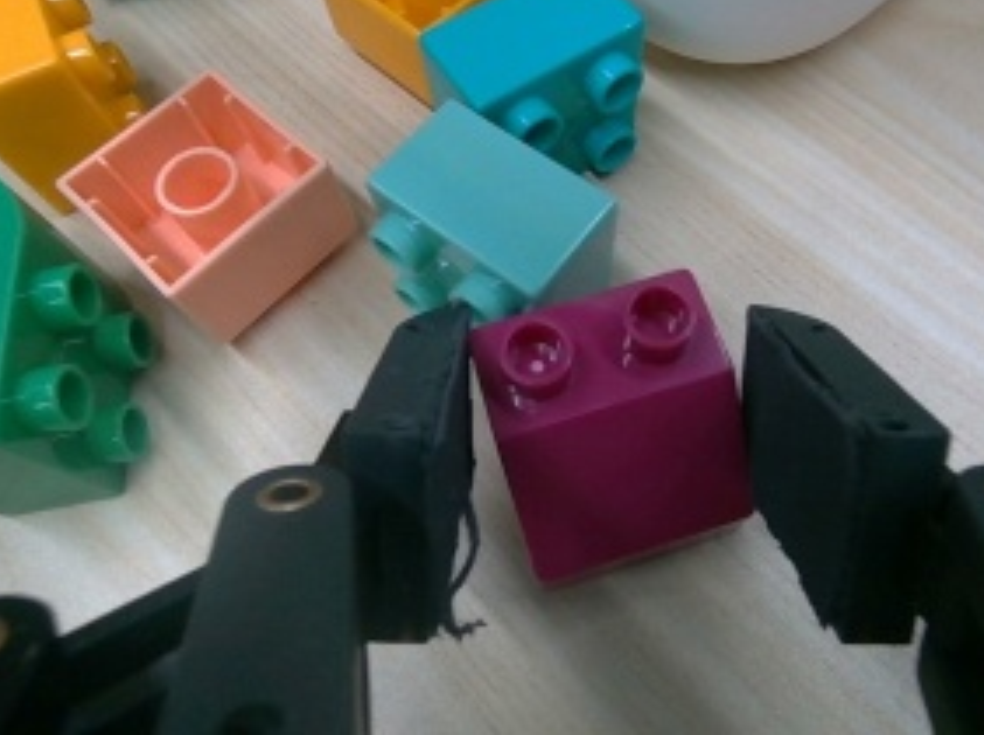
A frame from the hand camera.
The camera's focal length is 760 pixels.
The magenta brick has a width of 2.7 centimeters.
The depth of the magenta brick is 8.5 centimeters.
